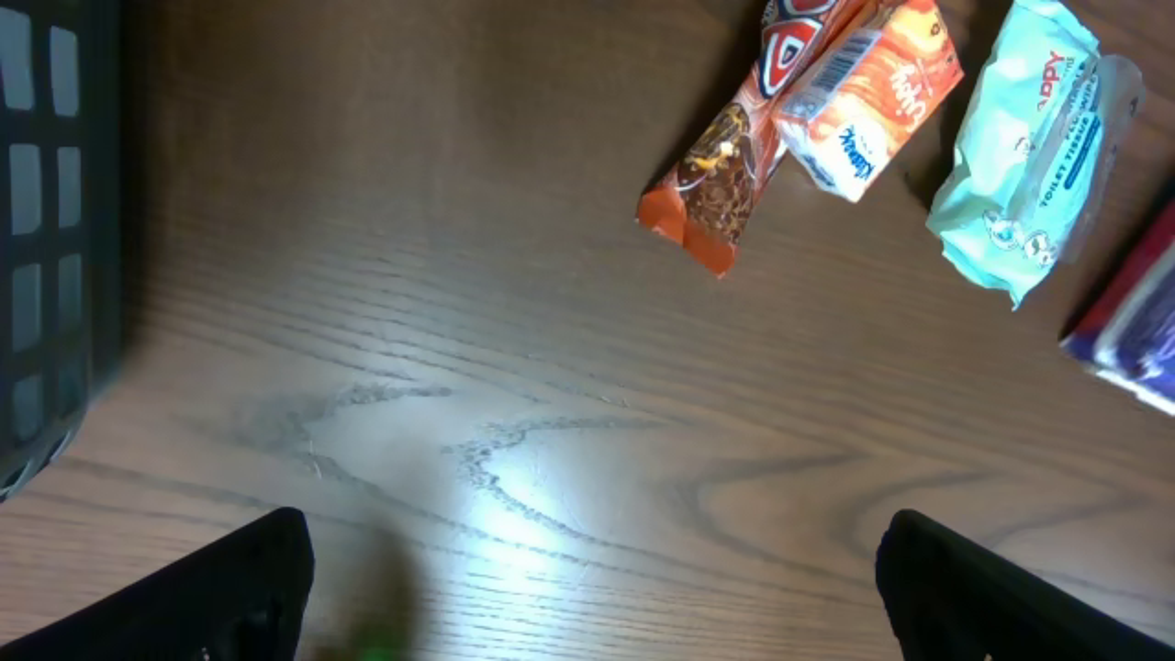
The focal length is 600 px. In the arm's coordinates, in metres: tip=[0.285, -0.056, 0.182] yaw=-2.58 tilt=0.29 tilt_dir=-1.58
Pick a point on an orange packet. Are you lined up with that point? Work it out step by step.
Orange packet: at (694, 208)
Spot straight below the gripper: (525, 315)
Offset right in the picture ~ 0.070 m
Offset up in the picture ~ 0.052 m
Picture right, in the arm's axes = (cos(yaw), sin(yaw)) = (cos(-2.58), sin(-2.58)) = (-0.846, -0.533)
Picture up, in the arm's axes = (-sin(yaw), cos(yaw)) = (0.533, -0.846)
Move = offset right * picture right + offset up * picture up = 0.070 * (-0.846, -0.533) + 0.052 * (0.533, -0.846) = (-0.032, -0.081) m
Target = tip + move = (0.285, -0.056) + (-0.032, -0.081) = (0.253, -0.137) m
Length of the move = sqrt((-0.032)**2 + (-0.081)**2) = 0.087 m
Lined up (within 0.02 m)? 0.087 >= 0.02, so no
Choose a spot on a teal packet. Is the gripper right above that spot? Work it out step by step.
Teal packet: at (1058, 94)
Spot straight below the gripper: (525, 315)
Offset right in the picture ~ 0.226 m
Offset up in the picture ~ 0.101 m
Picture right, in the arm's axes = (cos(yaw), sin(yaw)) = (cos(-2.58), sin(-2.58)) = (-0.846, -0.533)
Picture up, in the arm's axes = (-sin(yaw), cos(yaw)) = (0.533, -0.846)
Move = offset right * picture right + offset up * picture up = 0.226 * (-0.846, -0.533) + 0.101 * (0.533, -0.846) = (-0.137, -0.206) m
Target = tip + move = (0.285, -0.056) + (-0.137, -0.206) = (0.148, -0.262) m
Length of the move = sqrt((-0.137)**2 + (-0.206)**2) = 0.247 m
Lined up (within 0.02 m)? 0.247 >= 0.02, so no
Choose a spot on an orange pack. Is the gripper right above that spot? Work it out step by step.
Orange pack: at (867, 94)
Spot straight below the gripper: (525, 315)
Offset right in the picture ~ 0.133 m
Offset up in the picture ~ 0.096 m
Picture right, in the arm's axes = (cos(yaw), sin(yaw)) = (cos(-2.58), sin(-2.58)) = (-0.846, -0.533)
Picture up, in the arm's axes = (-sin(yaw), cos(yaw)) = (0.533, -0.846)
Move = offset right * picture right + offset up * picture up = 0.133 * (-0.846, -0.533) + 0.096 * (0.533, -0.846) = (-0.061, -0.152) m
Target = tip + move = (0.285, -0.056) + (-0.061, -0.152) = (0.224, -0.208) m
Length of the move = sqrt((-0.061)**2 + (-0.152)**2) = 0.164 m
Lined up (within 0.02 m)? 0.164 >= 0.02, so no
